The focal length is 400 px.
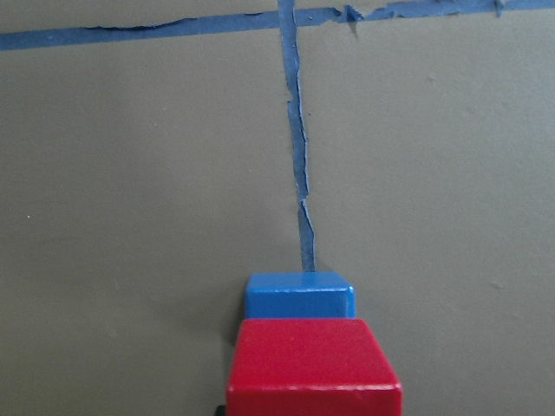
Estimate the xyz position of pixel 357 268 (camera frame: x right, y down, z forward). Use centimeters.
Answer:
(4.6, 3.3, 23.3)

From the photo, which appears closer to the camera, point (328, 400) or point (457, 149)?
point (328, 400)

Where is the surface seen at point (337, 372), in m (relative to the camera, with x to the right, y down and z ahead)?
(0.019, 0.050, 0.125)

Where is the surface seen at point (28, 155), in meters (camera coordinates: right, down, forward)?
(-0.141, -0.031, 0.228)

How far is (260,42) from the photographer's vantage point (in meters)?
0.233

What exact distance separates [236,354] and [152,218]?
0.393 feet

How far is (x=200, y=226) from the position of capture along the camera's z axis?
23.1 centimetres

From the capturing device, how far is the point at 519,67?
23.8 centimetres

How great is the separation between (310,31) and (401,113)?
0.071 m

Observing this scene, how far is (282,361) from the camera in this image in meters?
0.130

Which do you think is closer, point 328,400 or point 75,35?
point 328,400

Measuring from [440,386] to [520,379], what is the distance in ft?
0.158

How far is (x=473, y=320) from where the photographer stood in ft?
0.773

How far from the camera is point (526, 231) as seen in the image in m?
0.237

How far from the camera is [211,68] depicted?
0.760 ft

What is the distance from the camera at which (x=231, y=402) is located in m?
0.117

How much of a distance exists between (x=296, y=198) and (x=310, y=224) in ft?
0.057

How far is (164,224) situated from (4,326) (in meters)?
0.106

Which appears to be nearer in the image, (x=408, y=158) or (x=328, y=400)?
(x=328, y=400)

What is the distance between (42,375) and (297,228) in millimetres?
166

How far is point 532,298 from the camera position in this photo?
23.7 cm
